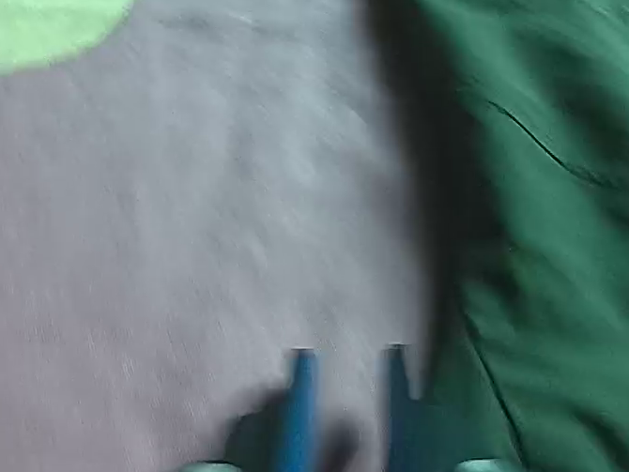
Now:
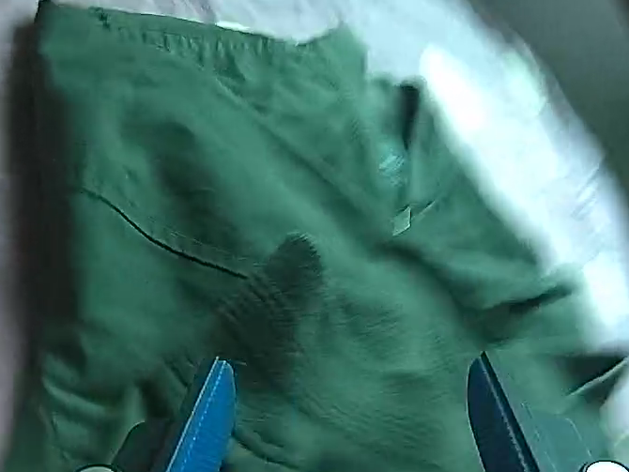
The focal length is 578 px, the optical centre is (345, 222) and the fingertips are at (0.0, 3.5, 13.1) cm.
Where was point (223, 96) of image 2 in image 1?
[604, 17]
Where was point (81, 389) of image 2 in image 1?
[515, 324]
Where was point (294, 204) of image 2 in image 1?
out of view
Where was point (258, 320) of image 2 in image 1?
out of view
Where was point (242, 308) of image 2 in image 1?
out of view
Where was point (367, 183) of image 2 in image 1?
out of view
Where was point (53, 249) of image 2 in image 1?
[456, 171]
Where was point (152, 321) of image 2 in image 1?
[579, 247]
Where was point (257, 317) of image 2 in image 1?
out of view
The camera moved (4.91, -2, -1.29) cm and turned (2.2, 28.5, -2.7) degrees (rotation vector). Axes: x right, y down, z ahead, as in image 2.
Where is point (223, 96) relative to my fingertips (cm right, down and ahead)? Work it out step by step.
Match in image 1: (604, 17)
Lens distortion: too large to triangulate
Estimated depth ~ 28.2 cm
Right of the camera ~ -6.1 cm
Down from the camera ~ -6.4 cm
From the fingertips = (right, down, depth) - fingertips = (-6.1, -6.4, 28.2) - (0.0, 3.5, 13.1) = (-6.1, -9.9, 15.1) cm
Would closing now pinch that exact spot? no
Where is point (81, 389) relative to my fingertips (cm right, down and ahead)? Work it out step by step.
Match in image 1: (515, 324)
Lens distortion: too large to triangulate
Estimated depth ~ 16.2 cm
Right of the camera ~ -8.3 cm
Down from the camera ~ 5.2 cm
From the fingertips = (right, down, depth) - fingertips = (-8.3, 5.2, 16.2) - (0.0, 3.5, 13.1) = (-8.3, 1.7, 3.1) cm
Would closing now pinch that exact spot? no
